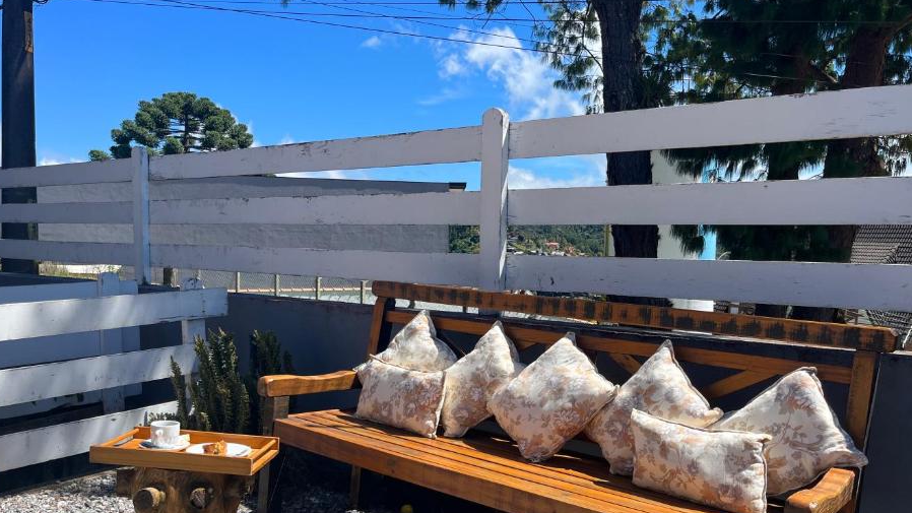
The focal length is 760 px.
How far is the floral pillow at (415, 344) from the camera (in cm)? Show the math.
Edges: (375, 359), (426, 310)
True span ≈ 31.6 cm
Span in pixels = sqrt((426 - 375)^2 + (359 - 310)^2) = 71 px
Distance from the camera = focal length * true span / span in pixels = 760 * 31.6 / 71 = 338.3 cm
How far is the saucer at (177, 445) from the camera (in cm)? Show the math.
Edges: (140, 442), (190, 442)
True span ≈ 18.0 cm
Span in pixels = 190 - 140 = 50 px
Distance from the camera = focal length * true span / span in pixels = 760 * 18.0 / 50 = 273.6 cm
